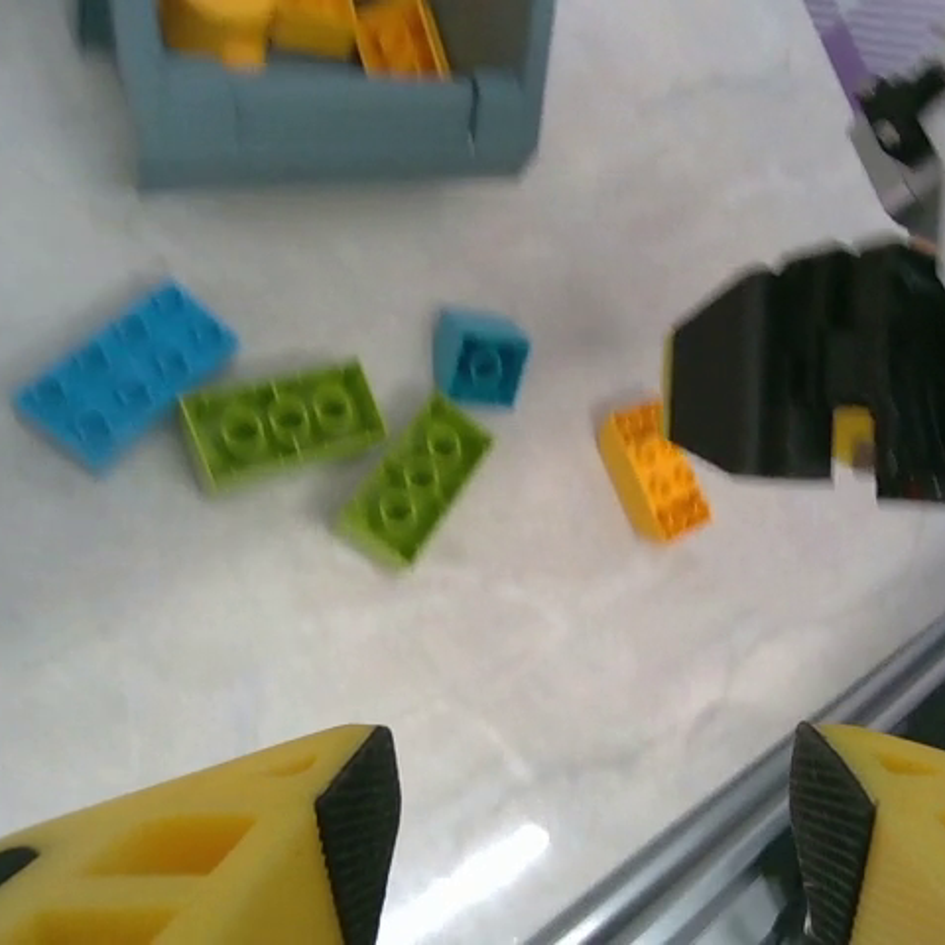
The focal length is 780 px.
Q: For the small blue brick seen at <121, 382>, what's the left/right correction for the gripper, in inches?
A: left 5.9 in
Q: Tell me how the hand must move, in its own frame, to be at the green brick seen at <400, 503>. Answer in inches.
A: left 2.7 in, down 2.4 in, forward 7.2 in
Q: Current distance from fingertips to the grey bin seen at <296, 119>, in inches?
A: 9.9 in
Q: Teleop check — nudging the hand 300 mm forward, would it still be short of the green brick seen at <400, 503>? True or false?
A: false
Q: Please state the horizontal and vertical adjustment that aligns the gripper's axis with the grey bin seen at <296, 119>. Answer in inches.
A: left 3.9 in, up 2.6 in
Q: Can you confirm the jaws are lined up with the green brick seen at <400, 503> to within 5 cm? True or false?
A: false
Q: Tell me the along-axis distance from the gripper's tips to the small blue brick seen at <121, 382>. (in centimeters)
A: 16.4 cm
